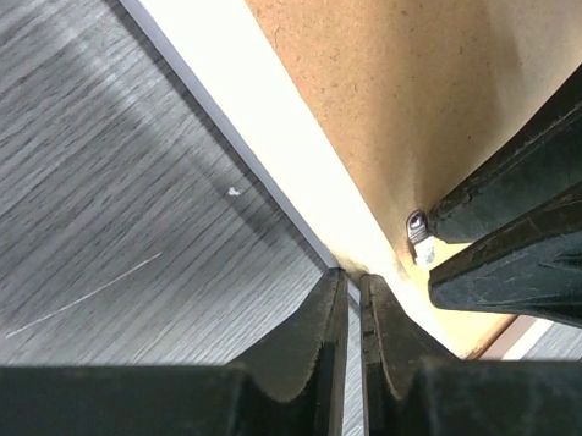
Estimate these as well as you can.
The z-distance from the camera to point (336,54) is 12 centimetres.
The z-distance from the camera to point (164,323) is 14 centimetres.
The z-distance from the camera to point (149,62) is 11 centimetres.
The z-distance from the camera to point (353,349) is 19 centimetres.
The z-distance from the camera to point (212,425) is 3 centimetres.
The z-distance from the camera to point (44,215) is 12 centimetres.
